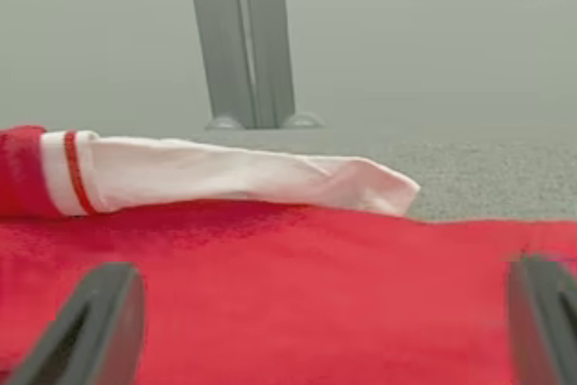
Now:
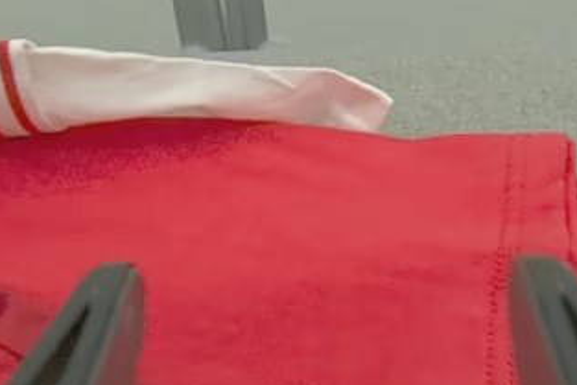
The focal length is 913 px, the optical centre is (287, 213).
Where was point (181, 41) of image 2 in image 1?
[212, 112]
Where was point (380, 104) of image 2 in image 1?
[408, 190]
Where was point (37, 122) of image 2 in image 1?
[96, 203]
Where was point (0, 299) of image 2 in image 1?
hidden
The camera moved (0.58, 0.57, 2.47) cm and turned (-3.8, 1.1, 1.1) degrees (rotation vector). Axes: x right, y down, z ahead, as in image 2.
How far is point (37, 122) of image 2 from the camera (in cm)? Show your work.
Match in image 1: (96, 203)
Lens distortion: small
Corrected for the turn = (96, 203) rotated by (3.8, -1.1, -1.1) degrees = (76, 146)
Disparity in x = 76 - 37 = 39 px
Pixels from centre = 76 - 287 = -211 px
Depth = (focal length × move right - pixels from centre × move ahead) / disparity = (913 × 0.58 - (-211) × 2.47) / 39 = (529.54 - (-521.17)) / 39 = 1050.71 / 39 = 26.9 cm
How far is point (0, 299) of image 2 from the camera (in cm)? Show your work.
Match in image 1: hidden, so can't triangulate
Depth by eye ≈ 24.2 cm
